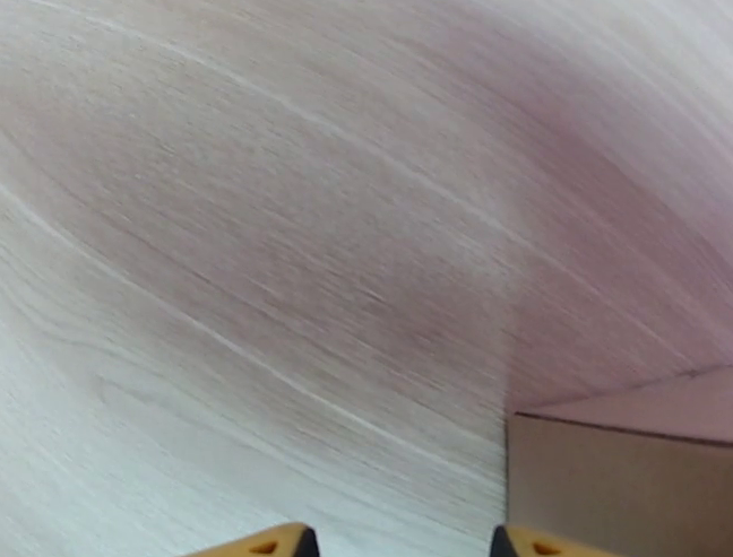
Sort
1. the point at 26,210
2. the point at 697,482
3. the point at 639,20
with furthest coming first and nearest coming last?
the point at 639,20 → the point at 26,210 → the point at 697,482

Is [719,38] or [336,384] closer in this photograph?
[336,384]

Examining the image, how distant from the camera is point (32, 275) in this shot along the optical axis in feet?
0.518

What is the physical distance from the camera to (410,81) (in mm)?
188

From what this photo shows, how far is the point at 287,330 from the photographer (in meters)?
0.165

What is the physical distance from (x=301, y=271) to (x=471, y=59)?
121 mm

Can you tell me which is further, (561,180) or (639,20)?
(639,20)

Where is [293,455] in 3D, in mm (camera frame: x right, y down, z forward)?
(-26, 61, 157)

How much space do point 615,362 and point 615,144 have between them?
102mm

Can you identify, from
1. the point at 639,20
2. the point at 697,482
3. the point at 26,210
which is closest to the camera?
the point at 697,482

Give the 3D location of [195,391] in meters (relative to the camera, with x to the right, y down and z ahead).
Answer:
(-0.061, 0.039, 0.158)

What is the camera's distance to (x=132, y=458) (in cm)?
15.0

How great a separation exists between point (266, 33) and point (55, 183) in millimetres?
112

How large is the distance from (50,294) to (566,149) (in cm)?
22.5

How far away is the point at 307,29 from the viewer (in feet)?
0.617

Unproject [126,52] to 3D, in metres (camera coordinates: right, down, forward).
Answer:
(-0.113, -0.106, 0.179)

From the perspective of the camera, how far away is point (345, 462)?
6.24 inches

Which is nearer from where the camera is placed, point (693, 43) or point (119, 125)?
point (119, 125)

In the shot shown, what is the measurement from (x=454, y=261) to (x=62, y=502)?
186 millimetres

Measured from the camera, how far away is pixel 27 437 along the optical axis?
0.146m

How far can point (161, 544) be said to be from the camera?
14.5 centimetres

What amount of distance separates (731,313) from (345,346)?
0.194 metres

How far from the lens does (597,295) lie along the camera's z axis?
179 millimetres
